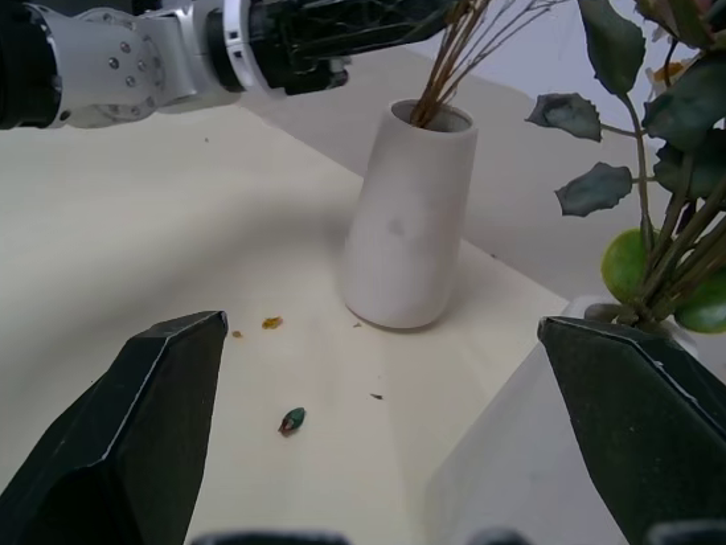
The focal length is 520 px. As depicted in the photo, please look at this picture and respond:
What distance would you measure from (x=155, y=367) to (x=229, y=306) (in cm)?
29.6

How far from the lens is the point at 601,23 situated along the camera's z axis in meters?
0.154

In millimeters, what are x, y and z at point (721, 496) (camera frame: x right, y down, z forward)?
(42, 26, 62)

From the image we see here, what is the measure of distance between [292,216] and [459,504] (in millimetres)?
296

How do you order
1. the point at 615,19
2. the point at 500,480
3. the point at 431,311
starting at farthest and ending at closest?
the point at 431,311 → the point at 500,480 → the point at 615,19

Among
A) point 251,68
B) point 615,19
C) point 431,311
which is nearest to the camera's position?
point 615,19

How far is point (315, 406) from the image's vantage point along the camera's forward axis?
1.000 ft

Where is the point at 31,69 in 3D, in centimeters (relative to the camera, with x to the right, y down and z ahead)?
(-14.7, -9.0, 22.3)

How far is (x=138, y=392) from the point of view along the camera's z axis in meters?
0.065

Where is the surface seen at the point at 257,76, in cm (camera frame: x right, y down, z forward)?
(-5.8, -10.7, 28.3)

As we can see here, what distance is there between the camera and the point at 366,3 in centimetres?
24.8

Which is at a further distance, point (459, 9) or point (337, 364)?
point (337, 364)

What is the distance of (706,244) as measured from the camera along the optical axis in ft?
0.515

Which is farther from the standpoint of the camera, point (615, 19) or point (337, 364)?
point (337, 364)

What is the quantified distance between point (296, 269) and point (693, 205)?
0.284 m

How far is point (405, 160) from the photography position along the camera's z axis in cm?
29.3

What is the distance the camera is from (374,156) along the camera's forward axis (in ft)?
1.017

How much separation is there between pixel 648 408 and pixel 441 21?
223 millimetres

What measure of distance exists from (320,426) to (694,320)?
0.641 feet

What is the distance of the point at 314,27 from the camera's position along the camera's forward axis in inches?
10.31

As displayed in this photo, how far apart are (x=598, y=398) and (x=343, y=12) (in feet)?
0.749

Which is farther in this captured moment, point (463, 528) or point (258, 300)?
point (258, 300)

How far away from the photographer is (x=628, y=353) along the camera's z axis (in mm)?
78
